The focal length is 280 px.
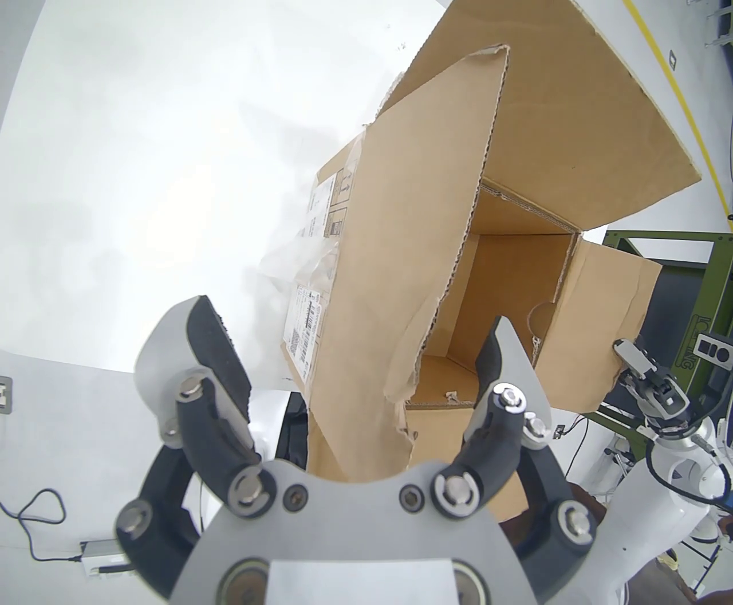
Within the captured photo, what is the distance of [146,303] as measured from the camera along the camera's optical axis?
0.994ft

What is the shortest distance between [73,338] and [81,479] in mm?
912

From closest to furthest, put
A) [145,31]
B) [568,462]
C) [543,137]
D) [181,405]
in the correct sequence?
[181,405]
[543,137]
[145,31]
[568,462]

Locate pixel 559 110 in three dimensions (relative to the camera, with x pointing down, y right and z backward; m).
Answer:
(-0.129, 0.136, -0.171)

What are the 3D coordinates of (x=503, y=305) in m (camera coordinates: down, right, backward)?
(0.000, 0.217, -0.400)

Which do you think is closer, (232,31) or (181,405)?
(181,405)

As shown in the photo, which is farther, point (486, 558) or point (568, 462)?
point (568, 462)

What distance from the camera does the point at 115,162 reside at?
267mm

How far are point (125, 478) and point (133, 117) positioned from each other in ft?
3.602

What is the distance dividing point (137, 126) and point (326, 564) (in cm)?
39.3

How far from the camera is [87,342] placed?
0.941 ft

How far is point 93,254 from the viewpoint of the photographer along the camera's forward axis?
0.275m

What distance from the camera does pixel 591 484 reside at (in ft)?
7.912

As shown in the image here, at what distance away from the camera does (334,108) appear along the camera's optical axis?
34.4 centimetres

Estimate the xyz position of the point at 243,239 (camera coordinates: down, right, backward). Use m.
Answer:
(-0.079, -0.138, -0.331)

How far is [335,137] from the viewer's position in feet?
1.152

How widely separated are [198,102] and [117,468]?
3.628 ft

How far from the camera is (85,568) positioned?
0.786m

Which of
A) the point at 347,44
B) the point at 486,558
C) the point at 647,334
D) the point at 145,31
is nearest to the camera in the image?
the point at 486,558

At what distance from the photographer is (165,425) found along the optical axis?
0.259ft

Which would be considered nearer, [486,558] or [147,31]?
[486,558]

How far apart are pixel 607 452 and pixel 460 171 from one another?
3.571 m

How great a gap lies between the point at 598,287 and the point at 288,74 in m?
0.454
